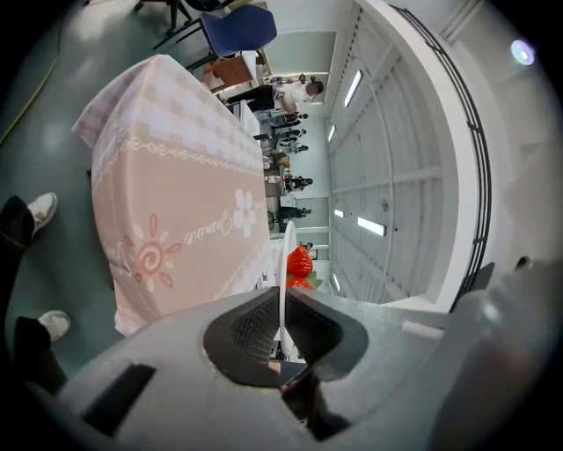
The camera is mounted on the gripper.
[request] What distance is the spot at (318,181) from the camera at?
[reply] Around 512.8 centimetres.
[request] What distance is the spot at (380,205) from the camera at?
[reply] Around 256.8 centimetres.
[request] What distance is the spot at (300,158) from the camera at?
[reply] Around 498.9 centimetres.
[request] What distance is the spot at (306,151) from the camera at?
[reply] Around 489.6 centimetres.
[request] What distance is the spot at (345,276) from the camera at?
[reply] Around 465.3 centimetres.
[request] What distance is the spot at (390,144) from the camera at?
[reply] Around 181.0 centimetres.
